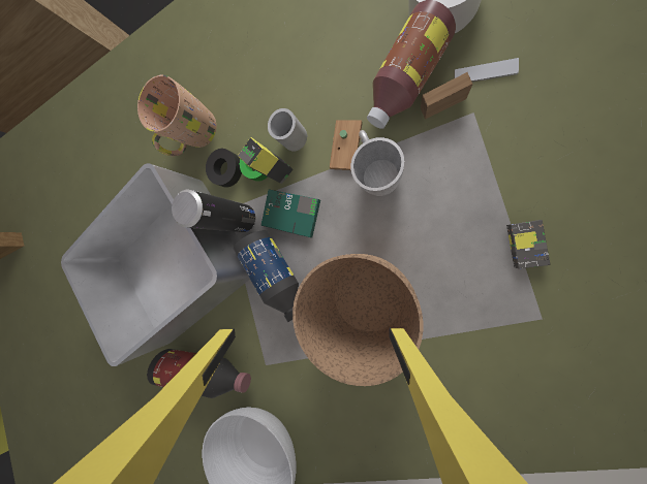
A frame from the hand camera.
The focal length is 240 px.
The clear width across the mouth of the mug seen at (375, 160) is 6 cm.
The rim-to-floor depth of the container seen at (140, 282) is 9 cm.
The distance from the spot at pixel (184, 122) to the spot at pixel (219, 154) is 7 cm.
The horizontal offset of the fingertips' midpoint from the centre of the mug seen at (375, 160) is 16 cm.
